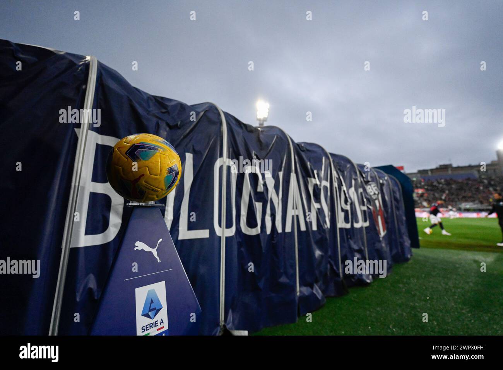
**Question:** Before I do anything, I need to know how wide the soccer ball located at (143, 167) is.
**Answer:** around 22.0 cm

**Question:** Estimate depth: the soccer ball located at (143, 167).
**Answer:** around 76.4 cm

